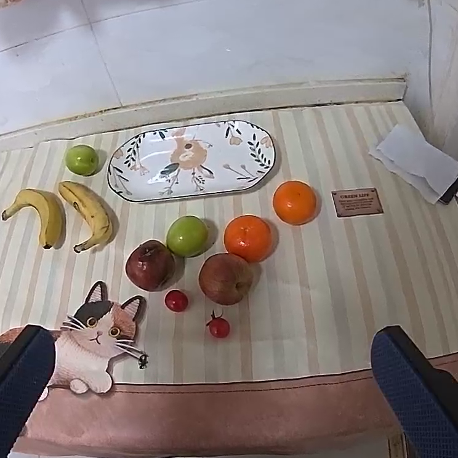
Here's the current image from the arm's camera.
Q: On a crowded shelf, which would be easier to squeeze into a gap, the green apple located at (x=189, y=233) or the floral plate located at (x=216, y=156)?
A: The green apple
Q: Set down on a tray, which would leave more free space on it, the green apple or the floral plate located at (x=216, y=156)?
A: The green apple
